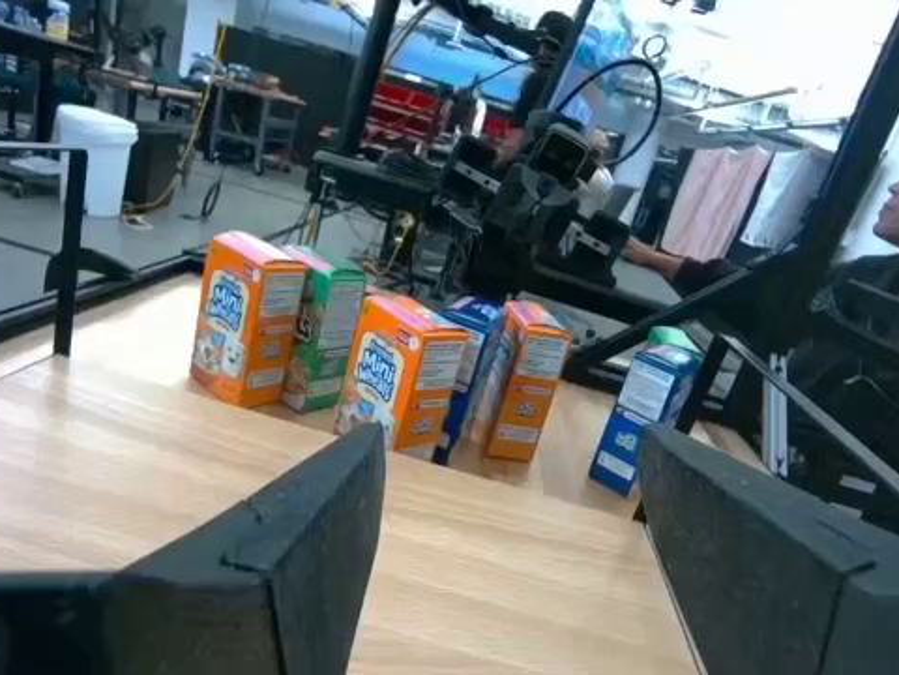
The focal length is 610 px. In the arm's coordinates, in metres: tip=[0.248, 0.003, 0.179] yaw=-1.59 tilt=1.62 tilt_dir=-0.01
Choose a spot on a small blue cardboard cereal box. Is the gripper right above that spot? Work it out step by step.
Small blue cardboard cereal box: at (663, 372)
Spot straight below the gripper: below the picture
Error right in the picture ≈ 0.180 m
Error up in the picture ≈ 0.363 m
Picture right, in the arm's axes = (cos(yaw), sin(yaw)) = (cos(-1.59), sin(-1.59)) = (-0.019, -1.000)
Picture up, in the arm's axes = (-sin(yaw), cos(yaw)) = (1.000, -0.019)
Move = error right × picture right + error up × picture up = 0.180 × (-0.019, -1.000) + 0.363 × (1.000, -0.019) = (0.360, -0.187) m
Goal = tip + move = (0.248, 0.003) + (0.360, -0.187) = (0.608, -0.184) m
Length of the move = √(0.360² + (-0.187)²) = 0.406 m
Lined up (within 0.02 m)? 0.406 ≥ 0.02, so no
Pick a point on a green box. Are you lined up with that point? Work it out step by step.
Green box: at (334, 289)
Spot straight below the gripper: below the picture
Error right in the picture ≈ -0.090 m
Error up in the picture ≈ 0.364 m
Picture right, in the arm's axes = (cos(yaw), sin(yaw)) = (cos(-1.59), sin(-1.59)) = (-0.019, -1.000)
Picture up, in the arm's axes = (-sin(yaw), cos(yaw)) = (1.000, -0.019)
Move = error right × picture right + error up × picture up = -0.090 × (-0.019, -1.000) + 0.364 × (1.000, -0.019) = (0.366, 0.083) m
Goal = tip + move = (0.248, 0.003) + (0.366, 0.083) = (0.614, 0.086) m
Length of the move = √(0.366² + 0.083²) = 0.375 m
Lined up (within 0.02 m)? 0.375 ≥ 0.02, so no
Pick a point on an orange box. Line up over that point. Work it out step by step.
Orange box: at (251, 293)
Spot straight below the gripper: below the picture
Error right in the picture ≈ -0.146 m
Error up in the picture ≈ 0.344 m
Picture right, in the arm's axes = (cos(yaw), sin(yaw)) = (cos(-1.59), sin(-1.59)) = (-0.019, -1.000)
Picture up, in the arm's axes = (-sin(yaw), cos(yaw)) = (1.000, -0.019)
Move = error right × picture right + error up × picture up = -0.146 × (-0.019, -1.000) + 0.344 × (1.000, -0.019) = (0.347, 0.139) m
Goal = tip + move = (0.248, 0.003) + (0.347, 0.139) = (0.595, 0.142) m
Length of the move = √(0.347² + 0.139²) = 0.374 m
Lined up before moving (within 0.02 m)? 0.374 ≥ 0.02, so no
